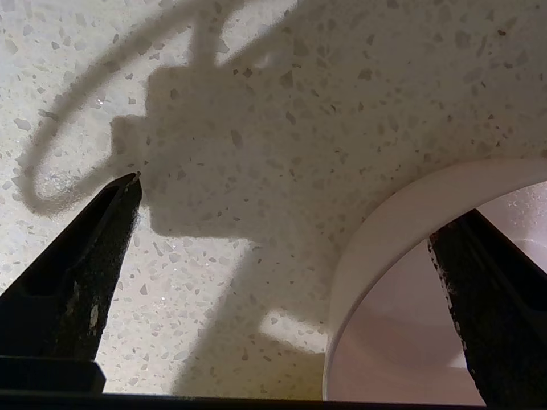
How far from the camera would you say the point at <356, 228> is in cm? Digits only. Answer: 13.3
Depth of the point at <511, 21> from the viewer in cm? Digits only. Answer: 11.4
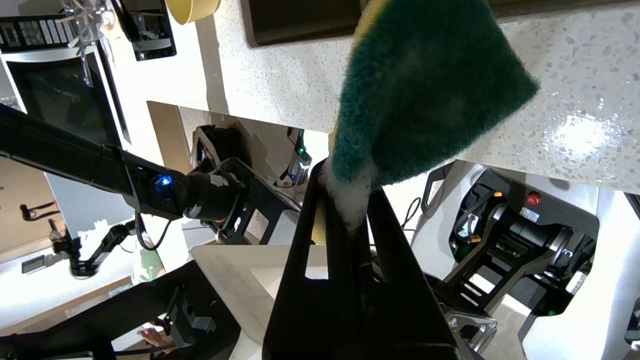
How far from the camera would you say the point at <584, 252> is in cm? Digits only. Answer: 91.4
Depth of the point at <593, 13> from the viewer in cm? Digits only. Answer: 19.6
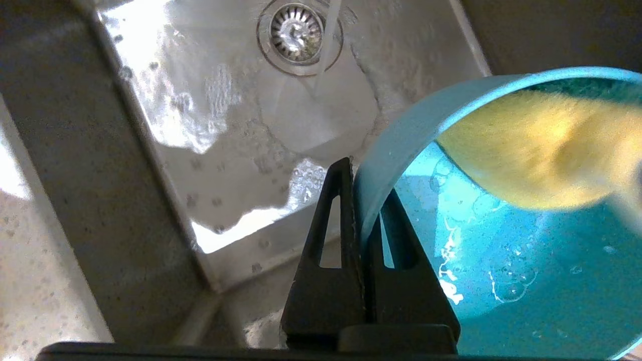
How far from the camera would you say the point at <538, 47> is in cm? Digits only. Answer: 39.4
Depth of the point at <274, 150> from the viewer in cm? Digits only. Answer: 42.7
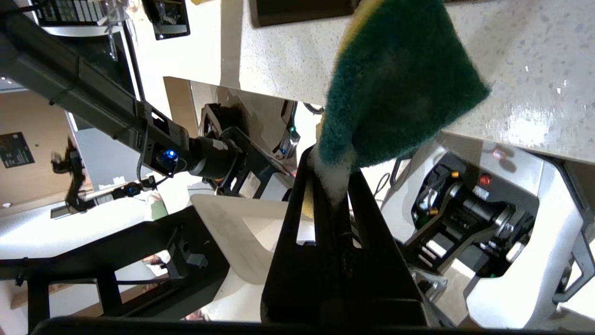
How far from the camera would you say the point at <195, 162> is in cm? Digits only. Answer: 59.2
Depth of the point at <21, 133> from the viewer in cm? Digits only. Answer: 268.5
